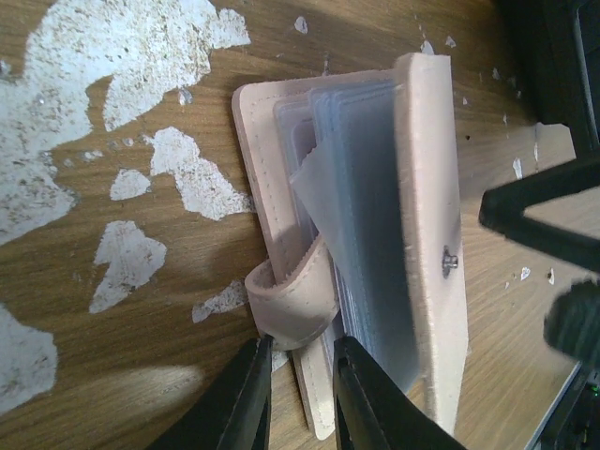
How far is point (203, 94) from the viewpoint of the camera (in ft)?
0.269

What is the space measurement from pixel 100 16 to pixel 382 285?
84 mm

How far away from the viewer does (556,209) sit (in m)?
0.282

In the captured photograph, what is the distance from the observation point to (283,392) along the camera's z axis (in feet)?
0.346

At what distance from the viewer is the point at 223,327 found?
3.55 inches

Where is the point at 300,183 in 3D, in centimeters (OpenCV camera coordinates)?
(0.0, -1.0, 8.0)

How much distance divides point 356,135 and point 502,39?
161 mm

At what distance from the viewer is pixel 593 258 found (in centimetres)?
13.6

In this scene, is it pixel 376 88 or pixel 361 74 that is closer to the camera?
pixel 376 88

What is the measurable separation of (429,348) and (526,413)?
26.1cm

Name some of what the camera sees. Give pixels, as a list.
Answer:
- card holder (427, 234)

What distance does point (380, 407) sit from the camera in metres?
0.058

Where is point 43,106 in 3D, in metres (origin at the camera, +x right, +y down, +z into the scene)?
(-0.044, -0.021, 0.063)

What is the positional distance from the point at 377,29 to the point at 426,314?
94mm

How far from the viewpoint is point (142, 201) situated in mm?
75

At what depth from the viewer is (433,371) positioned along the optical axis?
0.081 metres

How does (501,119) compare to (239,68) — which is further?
(501,119)

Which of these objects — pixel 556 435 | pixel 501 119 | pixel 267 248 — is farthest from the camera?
pixel 556 435
